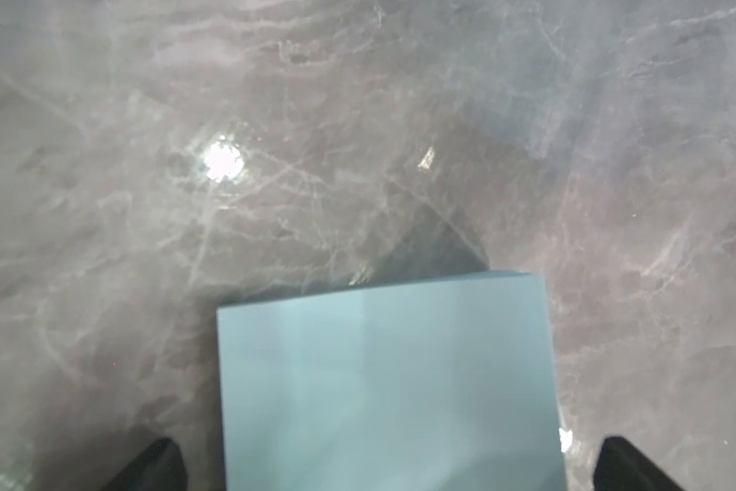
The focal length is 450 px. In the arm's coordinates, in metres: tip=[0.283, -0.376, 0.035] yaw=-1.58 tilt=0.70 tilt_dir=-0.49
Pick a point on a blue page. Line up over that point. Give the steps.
Blue page: at (391, 408)
Spot straight below the gripper: (376, 443)
Offset right in the image ≈ 0.003 m
Offset up in the image ≈ 0.007 m
Image right, in the arm's axes = (cos(yaw), sin(yaw)) = (cos(-1.58), sin(-1.58)) = (-0.009, -1.000)
Image up, in the arm's axes = (-sin(yaw), cos(yaw)) = (1.000, -0.009)
Move = offset right · image right + offset up · image up = 0.003 · (-0.009, -1.000) + 0.007 · (1.000, -0.009) = (0.007, -0.003) m
Goal = tip + move = (0.283, -0.376) + (0.007, -0.003) = (0.290, -0.379) m
Length of the move = √(0.007² + (-0.003)²) = 0.008 m
Lined up before moving (within 0.02 m)? 0.008 < 0.02, so yes
